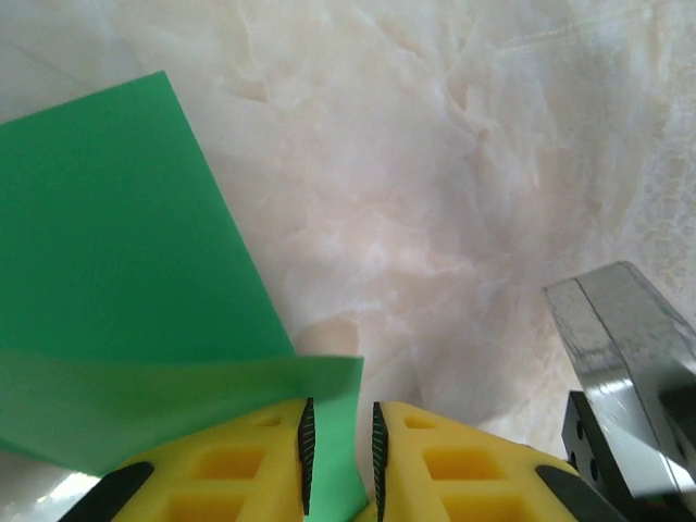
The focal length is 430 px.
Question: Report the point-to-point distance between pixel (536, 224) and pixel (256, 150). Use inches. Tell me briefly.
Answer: Roughly 6.2 in.

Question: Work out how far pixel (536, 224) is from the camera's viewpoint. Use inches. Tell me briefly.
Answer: Close to 8.3 in.

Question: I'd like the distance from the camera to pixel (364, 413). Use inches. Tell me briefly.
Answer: Depth: 5.8 in.

